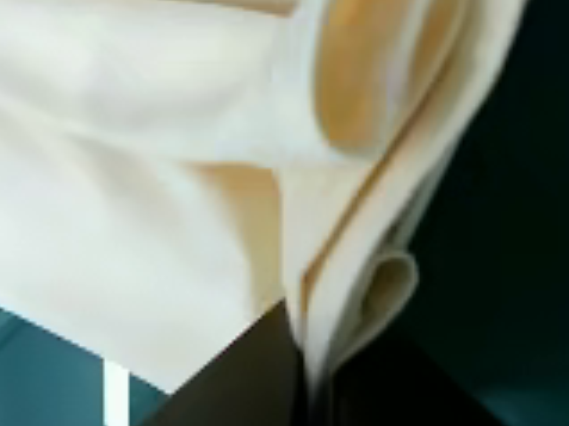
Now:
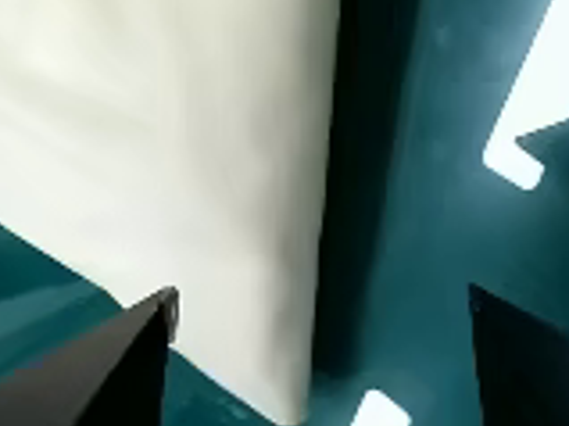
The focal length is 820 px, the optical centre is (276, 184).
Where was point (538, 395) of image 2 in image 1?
on the gripper
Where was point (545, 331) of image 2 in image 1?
on the gripper
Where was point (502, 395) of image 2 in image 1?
on the gripper
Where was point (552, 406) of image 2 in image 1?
on the gripper
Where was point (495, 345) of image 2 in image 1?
on the gripper
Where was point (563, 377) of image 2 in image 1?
on the gripper
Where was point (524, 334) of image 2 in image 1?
on the gripper
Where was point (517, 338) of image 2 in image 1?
on the gripper
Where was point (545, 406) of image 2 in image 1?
on the gripper
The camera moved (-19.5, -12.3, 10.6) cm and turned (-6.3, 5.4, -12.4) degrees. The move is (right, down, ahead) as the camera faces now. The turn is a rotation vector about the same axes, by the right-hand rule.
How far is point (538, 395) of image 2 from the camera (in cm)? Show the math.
In image 1: it moves with the camera, so can't triangulate
Estimated depth ≈ 13.2 cm
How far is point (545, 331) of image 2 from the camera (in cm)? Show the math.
In image 1: it moves with the camera, so can't triangulate
Estimated depth ≈ 14.3 cm
